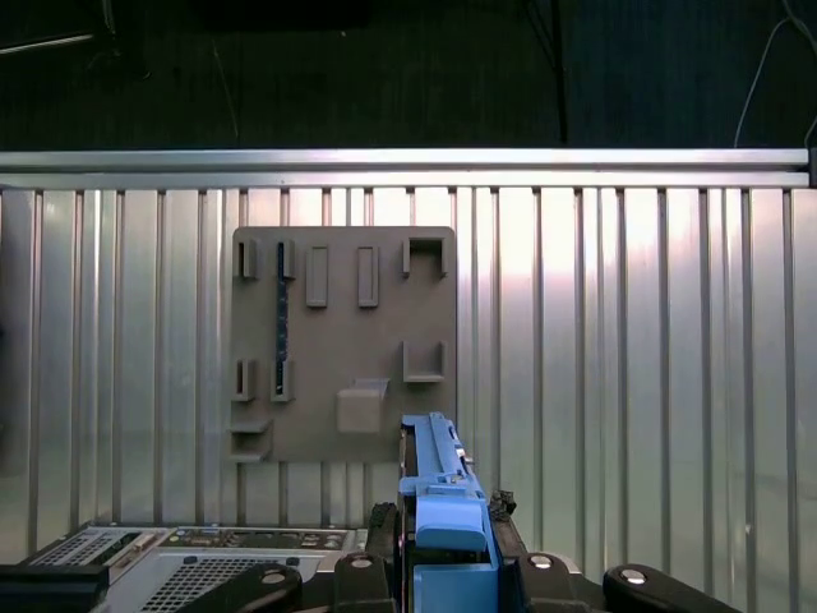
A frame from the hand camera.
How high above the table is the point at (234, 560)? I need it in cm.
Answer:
roughly 7.3 cm
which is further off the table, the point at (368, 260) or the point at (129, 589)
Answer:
the point at (129, 589)
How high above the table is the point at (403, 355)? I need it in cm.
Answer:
roughly 2.0 cm
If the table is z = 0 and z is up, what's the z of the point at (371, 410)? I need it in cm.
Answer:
roughly 14.2 cm
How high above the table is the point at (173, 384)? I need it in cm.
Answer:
roughly 0.0 cm
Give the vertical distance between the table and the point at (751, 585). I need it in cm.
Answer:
roughly 0.0 cm
